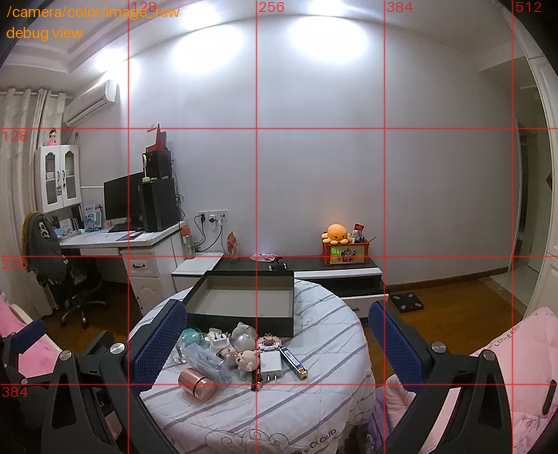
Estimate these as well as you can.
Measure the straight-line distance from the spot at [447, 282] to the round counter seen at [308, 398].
2275 millimeters
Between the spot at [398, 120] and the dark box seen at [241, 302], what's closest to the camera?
the dark box seen at [241, 302]
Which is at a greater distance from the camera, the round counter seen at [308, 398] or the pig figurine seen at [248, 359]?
the pig figurine
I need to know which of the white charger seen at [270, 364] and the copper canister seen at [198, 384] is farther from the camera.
the white charger
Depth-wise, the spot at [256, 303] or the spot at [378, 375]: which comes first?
the spot at [256, 303]
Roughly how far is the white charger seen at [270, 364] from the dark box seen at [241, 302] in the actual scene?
260 millimeters
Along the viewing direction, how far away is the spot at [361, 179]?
1586 millimeters
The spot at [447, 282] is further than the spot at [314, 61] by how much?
343 millimeters
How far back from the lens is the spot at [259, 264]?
1582 millimeters
